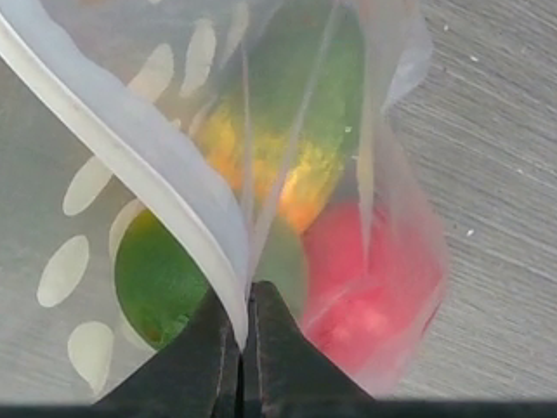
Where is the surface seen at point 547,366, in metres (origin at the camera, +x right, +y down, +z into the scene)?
(0.153, 0.090, 0.393)

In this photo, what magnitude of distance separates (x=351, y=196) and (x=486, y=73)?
0.095 m

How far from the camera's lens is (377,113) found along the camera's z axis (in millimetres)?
351

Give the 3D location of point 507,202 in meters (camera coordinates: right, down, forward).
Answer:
(0.123, -0.004, 0.370)

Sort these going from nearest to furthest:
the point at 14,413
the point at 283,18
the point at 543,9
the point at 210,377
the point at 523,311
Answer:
the point at 14,413
the point at 210,377
the point at 283,18
the point at 543,9
the point at 523,311

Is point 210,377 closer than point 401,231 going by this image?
Yes

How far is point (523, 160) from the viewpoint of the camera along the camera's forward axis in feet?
1.203

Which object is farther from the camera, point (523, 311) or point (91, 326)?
point (523, 311)

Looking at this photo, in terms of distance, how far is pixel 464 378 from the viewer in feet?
1.271

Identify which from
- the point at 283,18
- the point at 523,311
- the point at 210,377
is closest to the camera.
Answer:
the point at 210,377

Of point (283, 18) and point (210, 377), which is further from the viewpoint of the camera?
point (283, 18)

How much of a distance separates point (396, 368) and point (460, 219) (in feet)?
0.294

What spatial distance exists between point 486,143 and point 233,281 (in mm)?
277

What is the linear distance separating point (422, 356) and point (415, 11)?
0.185 m

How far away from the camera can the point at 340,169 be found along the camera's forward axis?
342 millimetres

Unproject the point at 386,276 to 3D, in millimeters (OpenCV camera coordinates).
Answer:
(57, 36, 365)

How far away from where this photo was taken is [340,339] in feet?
1.188

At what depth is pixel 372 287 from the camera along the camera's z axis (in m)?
0.363

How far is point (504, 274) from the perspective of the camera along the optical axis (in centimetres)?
37.8

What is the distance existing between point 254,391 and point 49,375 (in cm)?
30.1

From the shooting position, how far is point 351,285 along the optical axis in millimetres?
357

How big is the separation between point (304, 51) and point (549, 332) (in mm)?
211

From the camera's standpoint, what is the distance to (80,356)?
0.352 metres
